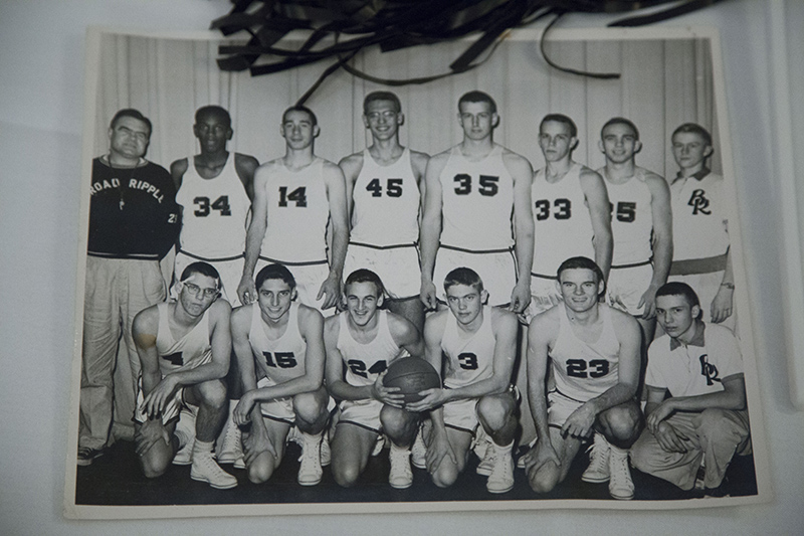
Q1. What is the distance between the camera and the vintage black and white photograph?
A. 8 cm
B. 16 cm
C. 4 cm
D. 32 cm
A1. D

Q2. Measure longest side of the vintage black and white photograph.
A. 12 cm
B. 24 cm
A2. B

